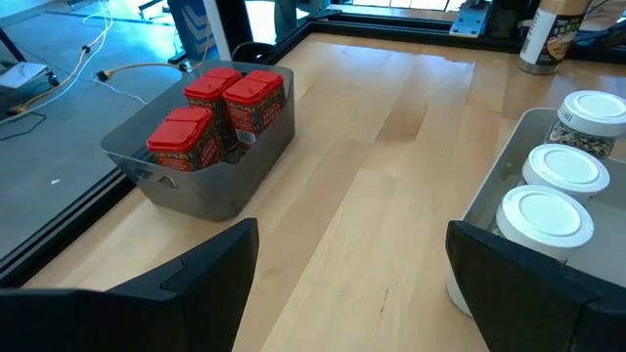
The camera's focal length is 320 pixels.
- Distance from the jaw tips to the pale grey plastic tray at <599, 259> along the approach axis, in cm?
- 13.5 centimeters
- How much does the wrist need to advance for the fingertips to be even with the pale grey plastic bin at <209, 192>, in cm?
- 18.0 centimeters
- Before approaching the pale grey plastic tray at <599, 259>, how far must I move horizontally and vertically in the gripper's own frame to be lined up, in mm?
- Right 233 millimeters, then down 102 millimeters
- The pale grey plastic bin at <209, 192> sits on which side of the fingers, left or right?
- Left
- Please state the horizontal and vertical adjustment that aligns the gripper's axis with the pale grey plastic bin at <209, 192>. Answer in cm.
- Left 11.1 centimeters, then down 5.8 centimeters
